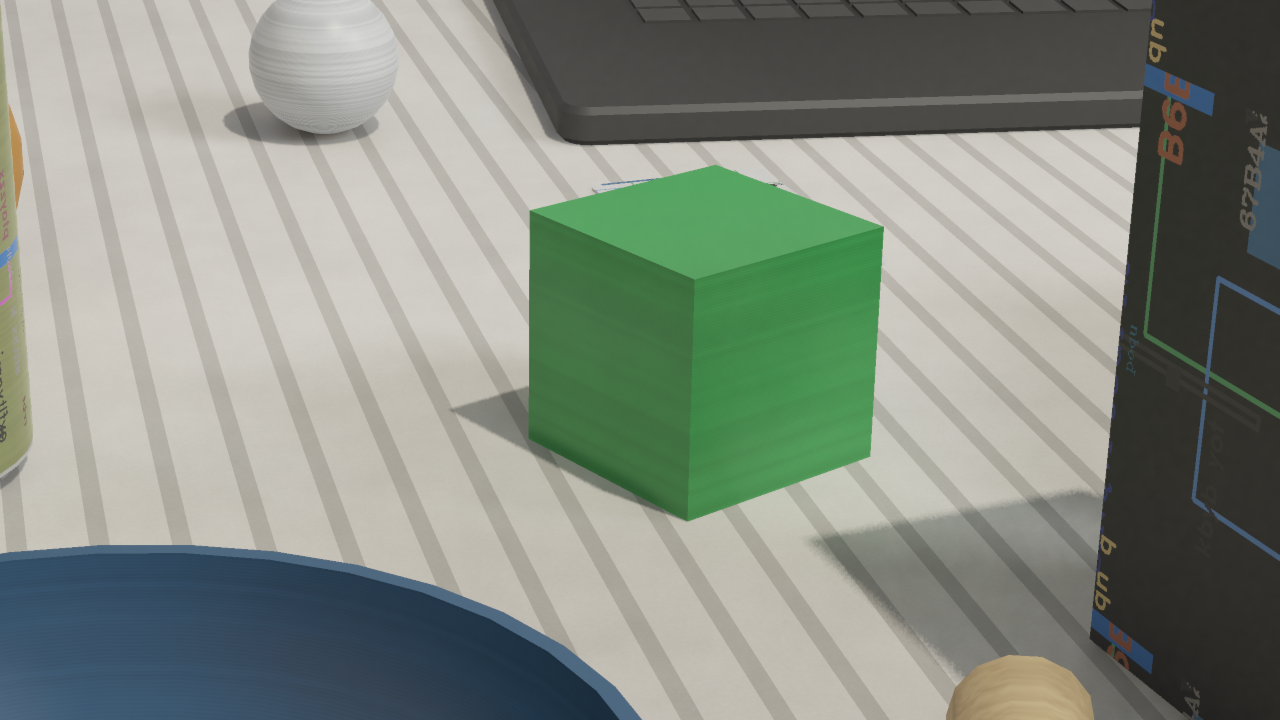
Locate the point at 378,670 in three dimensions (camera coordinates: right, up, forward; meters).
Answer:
(-0.041, -0.049, 0.397)

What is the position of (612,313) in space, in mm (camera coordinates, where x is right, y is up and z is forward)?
(-6, 10, 530)

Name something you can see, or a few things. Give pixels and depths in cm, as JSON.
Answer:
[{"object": "ball", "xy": [323, 62], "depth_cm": 74.6}]

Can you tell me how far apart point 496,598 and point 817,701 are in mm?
71

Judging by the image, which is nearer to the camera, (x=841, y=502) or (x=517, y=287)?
(x=841, y=502)

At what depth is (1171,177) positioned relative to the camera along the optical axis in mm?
437

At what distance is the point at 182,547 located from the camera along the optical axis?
405mm

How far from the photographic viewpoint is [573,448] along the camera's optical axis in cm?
55.2

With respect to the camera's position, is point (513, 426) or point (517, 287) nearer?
point (513, 426)

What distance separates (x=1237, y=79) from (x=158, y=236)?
1.156 feet

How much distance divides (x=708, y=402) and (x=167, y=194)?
25.2 centimetres

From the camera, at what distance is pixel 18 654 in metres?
0.401

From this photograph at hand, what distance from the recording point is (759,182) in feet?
1.856

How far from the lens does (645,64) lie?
0.810 m

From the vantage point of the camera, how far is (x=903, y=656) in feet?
1.560

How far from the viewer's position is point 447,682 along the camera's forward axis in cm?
39.0

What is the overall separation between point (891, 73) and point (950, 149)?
4.5cm

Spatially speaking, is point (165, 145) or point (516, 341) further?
point (165, 145)
